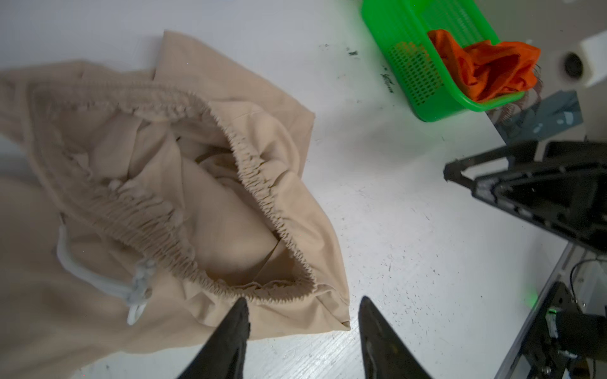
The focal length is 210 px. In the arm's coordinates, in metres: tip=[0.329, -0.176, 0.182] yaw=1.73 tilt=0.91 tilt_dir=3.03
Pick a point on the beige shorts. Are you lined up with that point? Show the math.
Beige shorts: pixel (230, 213)
Where the gripper would land if it went straight down: (259, 294)
Offset right in the picture ≈ -0.032 m
Offset up in the picture ≈ 0.071 m
Picture right, in the arm's axes = (cos(yaw), sin(yaw)) = (cos(1.73), sin(1.73)) = (-0.159, 0.987)
Picture up, in the arm's axes = (-sin(yaw), cos(yaw)) = (-0.987, -0.159)
Move = offset right × picture right + offset up × picture up = -0.032 × (-0.159, 0.987) + 0.071 × (-0.987, -0.159) = (-0.065, -0.043) m
New position = tip + move = (0.329, -0.176) + (-0.065, -0.043) = (0.264, -0.219) m
Distance to move = √((-0.065)² + (-0.043)²) = 0.078 m
Lined up (within 0.02 m)? 0.078 ≥ 0.02, so no
